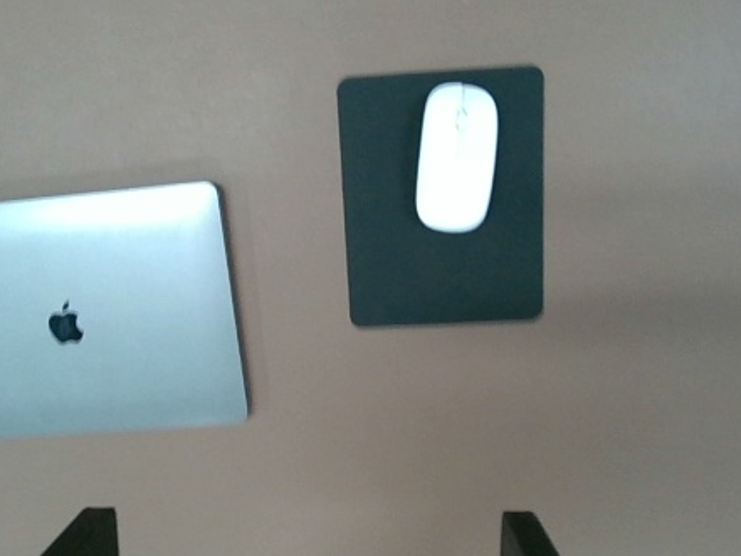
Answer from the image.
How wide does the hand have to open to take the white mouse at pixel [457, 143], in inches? approximately 2.3 in
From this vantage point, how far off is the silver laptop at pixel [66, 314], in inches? approximately 22.3 in
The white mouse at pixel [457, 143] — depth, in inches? approximately 19.6 in
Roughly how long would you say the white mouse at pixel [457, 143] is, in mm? approximately 115 mm
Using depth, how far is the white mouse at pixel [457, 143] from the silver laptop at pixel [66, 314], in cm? approximately 36.2 cm
